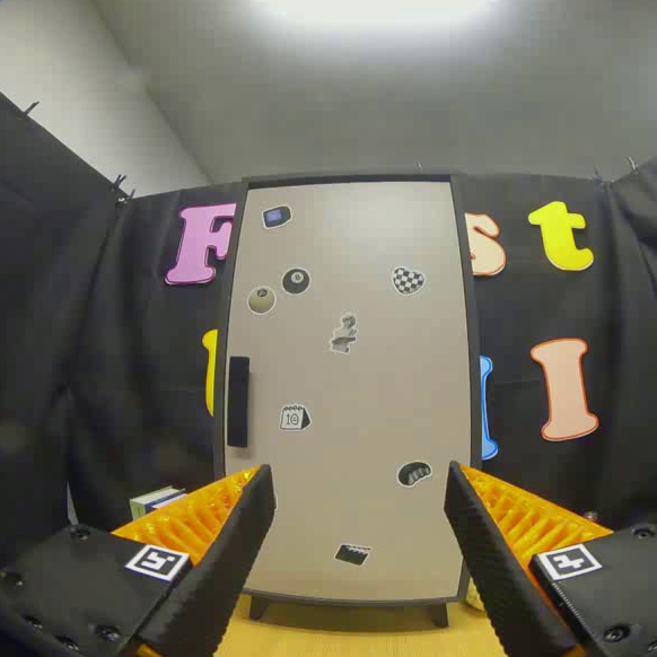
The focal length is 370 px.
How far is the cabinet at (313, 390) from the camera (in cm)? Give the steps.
True span ≈ 34.4 cm
Edge pixels: (226, 389), (472, 393)
Span in pixels = √((472 - 226)² + (393 - 389)²) = 246 px
Depth = focal length · true span / span in pixels = 370 · 34.4 / 246 = 51.7 cm
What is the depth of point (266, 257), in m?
0.557
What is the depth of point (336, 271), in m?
0.543
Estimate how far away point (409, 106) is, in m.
1.963
